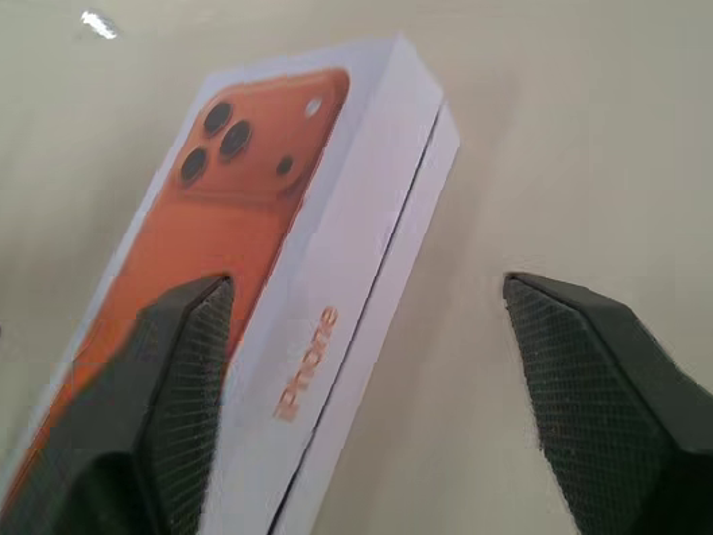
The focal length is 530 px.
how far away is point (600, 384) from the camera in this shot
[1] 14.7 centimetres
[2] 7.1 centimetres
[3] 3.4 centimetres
[2] 7.1 centimetres
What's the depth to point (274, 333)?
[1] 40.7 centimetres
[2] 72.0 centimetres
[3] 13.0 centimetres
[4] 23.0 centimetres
[3] 13.0 centimetres
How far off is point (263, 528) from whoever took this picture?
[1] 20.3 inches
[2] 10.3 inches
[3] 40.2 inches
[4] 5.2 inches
[4] 5.2 inches
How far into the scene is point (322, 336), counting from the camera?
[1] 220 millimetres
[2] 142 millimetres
[2] 142 millimetres
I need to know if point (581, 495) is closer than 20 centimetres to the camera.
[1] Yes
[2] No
[1] Yes
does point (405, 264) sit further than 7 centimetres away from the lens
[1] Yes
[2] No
[1] Yes
